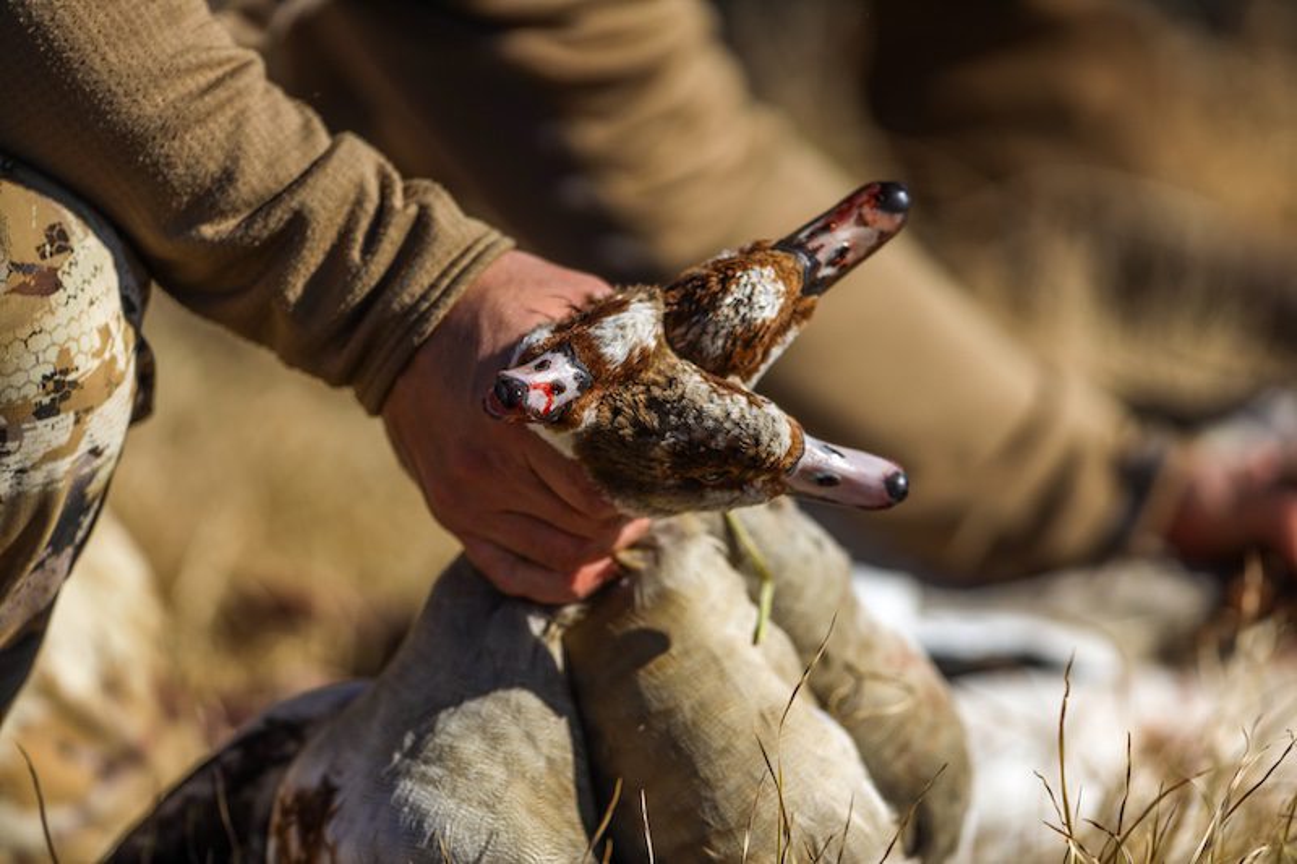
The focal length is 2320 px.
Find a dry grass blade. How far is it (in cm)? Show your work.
Location: (1064, 752)
Endpoints: (1067, 658), (1069, 846)
Span in the image = √((1069 − 1067)² + (846 − 658)²) = 188 px
Real span ≈ 8.5 cm
Depth = focal length × real span / span in the image = 2320 × 8.5 / 188 = 104.9 cm
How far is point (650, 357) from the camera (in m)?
0.993
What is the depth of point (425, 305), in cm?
104.4
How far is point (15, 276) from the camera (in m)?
1.022
